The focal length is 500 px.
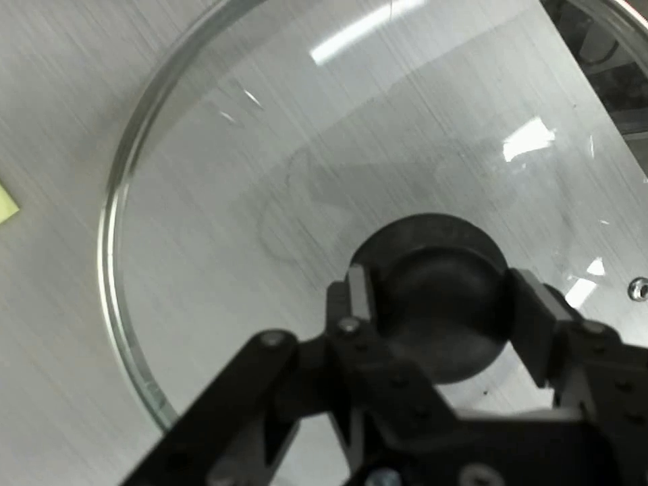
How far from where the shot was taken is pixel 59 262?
29.4 centimetres

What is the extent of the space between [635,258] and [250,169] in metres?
0.229

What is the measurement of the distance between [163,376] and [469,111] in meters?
0.236

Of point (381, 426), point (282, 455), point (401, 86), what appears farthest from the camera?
point (401, 86)

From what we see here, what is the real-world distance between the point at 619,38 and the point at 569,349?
13.6 centimetres

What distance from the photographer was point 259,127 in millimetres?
278

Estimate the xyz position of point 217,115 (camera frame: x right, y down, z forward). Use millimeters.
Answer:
(-59, -71, 278)

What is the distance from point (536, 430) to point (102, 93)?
0.273 metres

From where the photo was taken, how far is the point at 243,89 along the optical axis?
27.5 centimetres

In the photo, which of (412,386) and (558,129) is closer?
(412,386)

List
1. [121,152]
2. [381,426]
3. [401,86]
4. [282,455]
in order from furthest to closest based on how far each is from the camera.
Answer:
1. [401,86]
2. [121,152]
3. [282,455]
4. [381,426]

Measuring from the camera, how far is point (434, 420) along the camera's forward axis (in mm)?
86

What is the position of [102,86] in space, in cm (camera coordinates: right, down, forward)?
(-12.1, -8.6, 27.8)

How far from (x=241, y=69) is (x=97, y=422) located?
0.745ft

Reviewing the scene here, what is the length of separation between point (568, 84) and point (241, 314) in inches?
8.94

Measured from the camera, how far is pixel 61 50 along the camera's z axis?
0.276 m

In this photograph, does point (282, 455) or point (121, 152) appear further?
point (121, 152)

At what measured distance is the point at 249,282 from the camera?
0.292m

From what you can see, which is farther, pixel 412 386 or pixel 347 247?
pixel 347 247

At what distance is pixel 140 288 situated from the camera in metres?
0.294

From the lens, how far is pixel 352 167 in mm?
280

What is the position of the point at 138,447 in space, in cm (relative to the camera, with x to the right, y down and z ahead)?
(-11.4, 12.6, 31.1)

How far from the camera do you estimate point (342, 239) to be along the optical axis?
286mm
